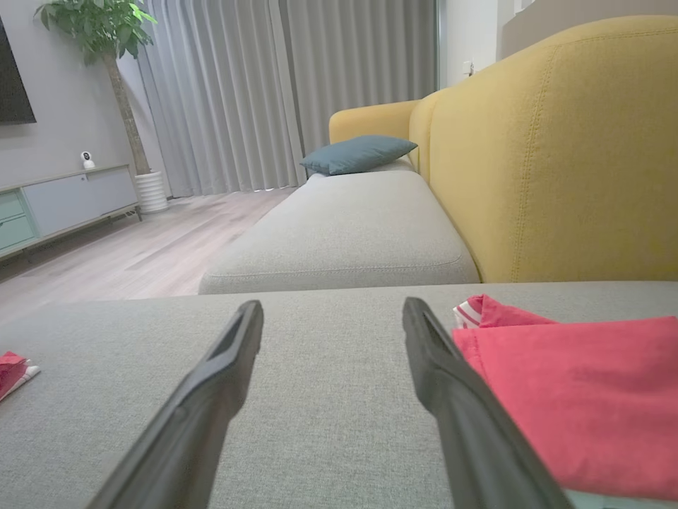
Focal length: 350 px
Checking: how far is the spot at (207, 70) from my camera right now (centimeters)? 359.0
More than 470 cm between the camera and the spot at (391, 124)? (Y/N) N.
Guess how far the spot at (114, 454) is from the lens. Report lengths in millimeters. 240
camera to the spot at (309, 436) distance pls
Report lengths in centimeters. 23.7
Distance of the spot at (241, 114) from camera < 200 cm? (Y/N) N.
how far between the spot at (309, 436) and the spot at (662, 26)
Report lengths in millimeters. 633
